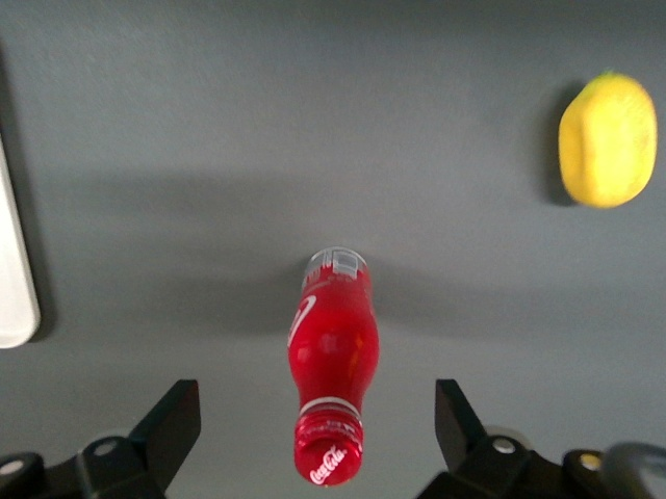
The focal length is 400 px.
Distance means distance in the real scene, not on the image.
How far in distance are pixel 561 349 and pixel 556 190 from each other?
140 millimetres

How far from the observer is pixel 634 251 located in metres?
0.316

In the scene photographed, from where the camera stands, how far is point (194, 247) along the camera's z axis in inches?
12.49

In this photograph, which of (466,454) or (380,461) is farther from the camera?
(380,461)

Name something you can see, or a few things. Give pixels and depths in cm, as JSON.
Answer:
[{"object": "bottle", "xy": [333, 353], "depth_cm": 19.0}]

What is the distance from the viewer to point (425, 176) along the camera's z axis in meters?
0.300

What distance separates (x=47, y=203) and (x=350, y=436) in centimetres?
29.6

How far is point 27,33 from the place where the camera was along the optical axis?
272 millimetres

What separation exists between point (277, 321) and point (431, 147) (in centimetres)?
18.6

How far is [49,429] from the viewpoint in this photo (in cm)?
37.2

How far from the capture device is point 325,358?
18.8 centimetres

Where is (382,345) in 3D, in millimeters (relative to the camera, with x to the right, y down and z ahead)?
(38, 82, 343)

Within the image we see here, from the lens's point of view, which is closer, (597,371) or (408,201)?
(408,201)

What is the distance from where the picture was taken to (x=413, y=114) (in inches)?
11.29

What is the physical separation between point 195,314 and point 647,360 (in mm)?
392

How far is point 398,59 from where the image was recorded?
0.276m

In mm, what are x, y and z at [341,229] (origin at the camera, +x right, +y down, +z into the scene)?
(3, -16, 312)

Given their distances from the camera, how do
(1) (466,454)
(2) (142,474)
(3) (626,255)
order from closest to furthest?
(2) (142,474)
(1) (466,454)
(3) (626,255)
